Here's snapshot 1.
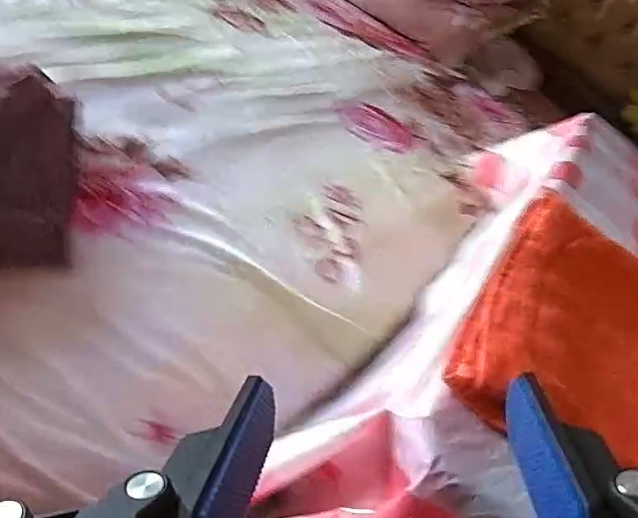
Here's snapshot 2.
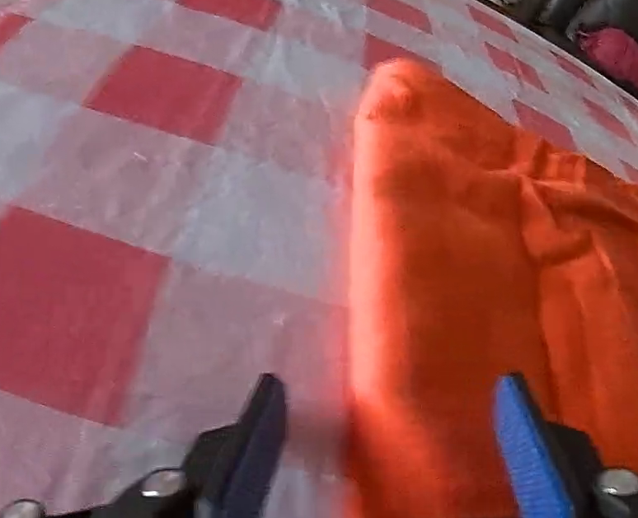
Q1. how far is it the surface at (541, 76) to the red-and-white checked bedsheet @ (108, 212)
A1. 407 mm

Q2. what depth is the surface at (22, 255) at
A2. 130 mm

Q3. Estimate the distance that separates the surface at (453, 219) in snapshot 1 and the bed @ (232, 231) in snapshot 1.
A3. 333 mm

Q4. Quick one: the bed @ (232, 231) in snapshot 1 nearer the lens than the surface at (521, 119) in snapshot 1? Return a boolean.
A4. true

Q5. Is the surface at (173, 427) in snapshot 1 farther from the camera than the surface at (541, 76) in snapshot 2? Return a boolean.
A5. false

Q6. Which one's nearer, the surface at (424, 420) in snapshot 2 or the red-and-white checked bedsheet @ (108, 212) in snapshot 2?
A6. the surface at (424, 420) in snapshot 2

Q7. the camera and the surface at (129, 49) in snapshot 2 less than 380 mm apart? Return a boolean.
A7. true

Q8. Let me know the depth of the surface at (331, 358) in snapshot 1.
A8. 446 mm

